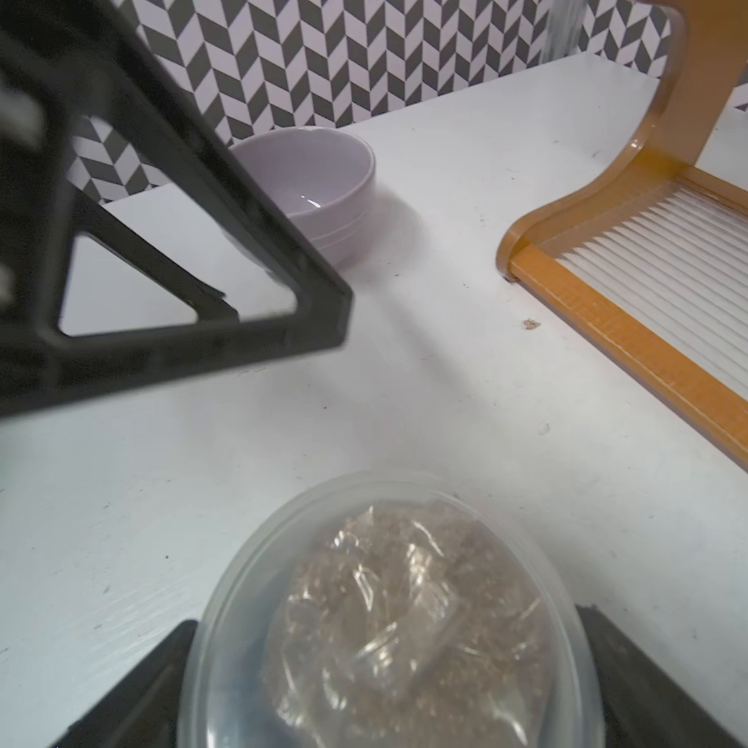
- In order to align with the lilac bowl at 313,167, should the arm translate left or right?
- I'd say left.
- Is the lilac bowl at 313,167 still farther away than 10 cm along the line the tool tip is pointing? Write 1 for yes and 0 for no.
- 1
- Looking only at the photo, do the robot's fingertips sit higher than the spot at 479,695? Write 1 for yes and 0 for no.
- 1.
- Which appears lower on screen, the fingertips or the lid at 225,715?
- The lid at 225,715 is lower in the photo.
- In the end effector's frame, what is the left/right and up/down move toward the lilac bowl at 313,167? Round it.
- Move 4 cm to the left and 9 cm up.
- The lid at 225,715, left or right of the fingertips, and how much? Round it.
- Close to 3 cm to the left.
